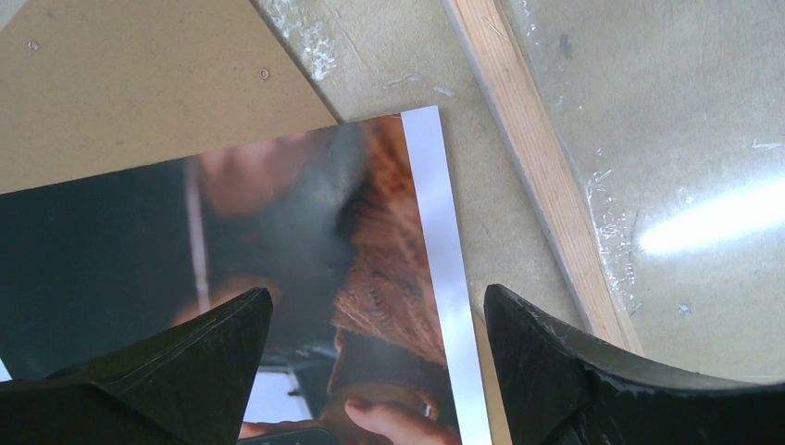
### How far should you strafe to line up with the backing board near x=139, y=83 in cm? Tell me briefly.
Probably 11.3 cm to the left.

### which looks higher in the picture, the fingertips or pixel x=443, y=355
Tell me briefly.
The fingertips are higher in the picture.

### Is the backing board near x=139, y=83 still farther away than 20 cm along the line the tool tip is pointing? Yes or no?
No.

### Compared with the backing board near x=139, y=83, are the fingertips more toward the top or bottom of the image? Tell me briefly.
The fingertips are closer to the bottom edge than the backing board near x=139, y=83.

